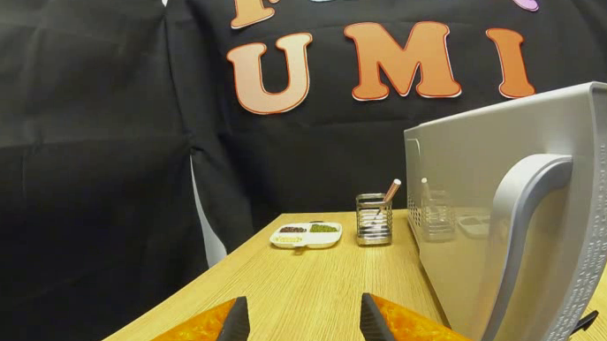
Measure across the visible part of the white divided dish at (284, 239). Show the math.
True size: about 16.3 cm
Edges: (271, 234), (340, 234)
Size in the image = 340 - 271 = 69 px
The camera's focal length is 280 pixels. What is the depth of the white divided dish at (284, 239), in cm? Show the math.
Depth = focal length * true size / size in the image = 280 * 16.3 / 69 = 66.1 cm
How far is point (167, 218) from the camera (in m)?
0.882
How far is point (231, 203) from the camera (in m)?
1.106
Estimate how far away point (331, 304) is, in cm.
34.5
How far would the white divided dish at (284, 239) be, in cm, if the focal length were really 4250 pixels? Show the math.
Depth = focal length * true size / size in the image = 4250 * 16.3 / 69 = 1004.0 cm
